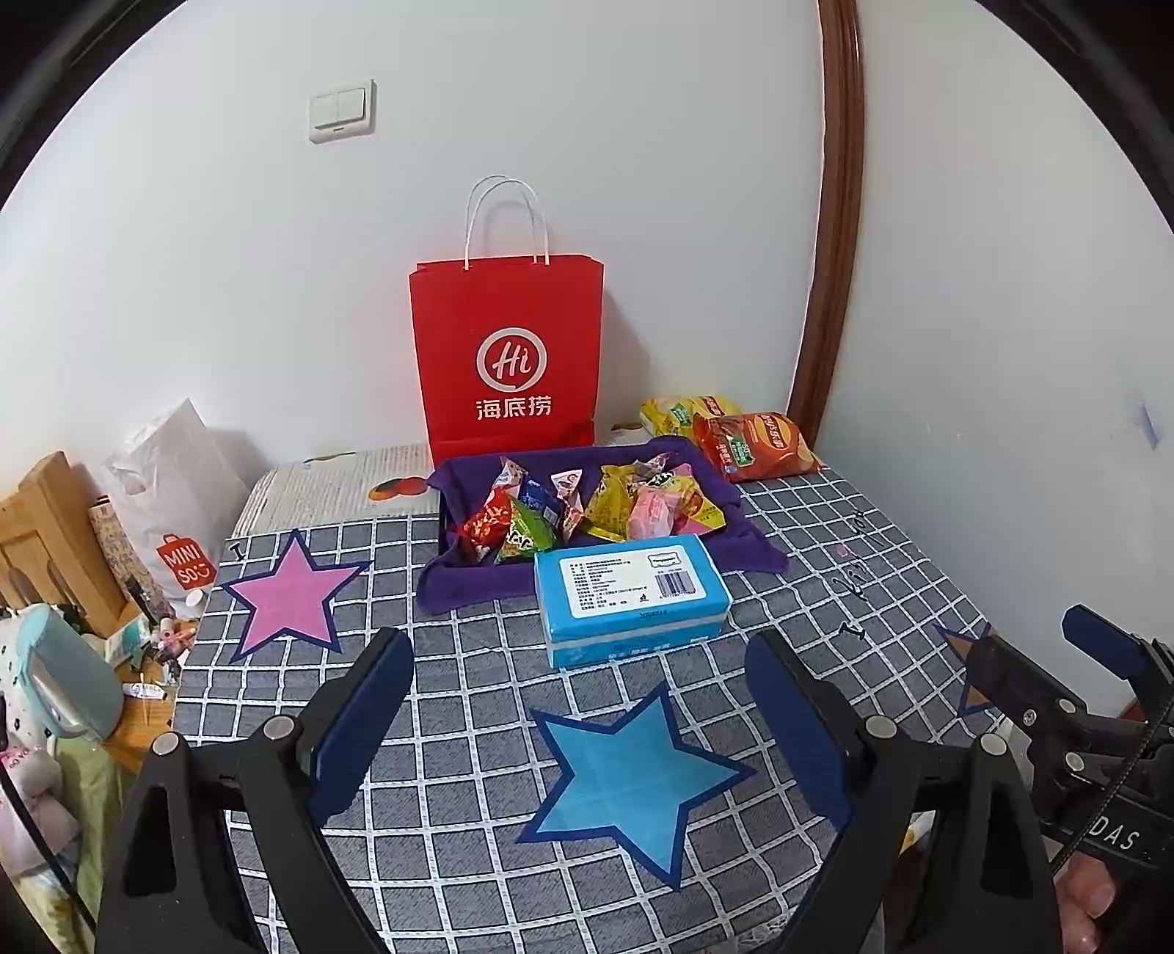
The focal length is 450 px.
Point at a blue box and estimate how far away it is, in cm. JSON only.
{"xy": [613, 601], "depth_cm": 35.3}
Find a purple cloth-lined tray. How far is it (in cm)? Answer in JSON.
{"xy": [450, 584], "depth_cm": 39.8}
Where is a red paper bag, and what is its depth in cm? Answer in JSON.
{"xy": [507, 332], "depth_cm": 49.3}
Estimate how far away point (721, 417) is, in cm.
61.1
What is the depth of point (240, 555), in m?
0.43
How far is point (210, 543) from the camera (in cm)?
48.1
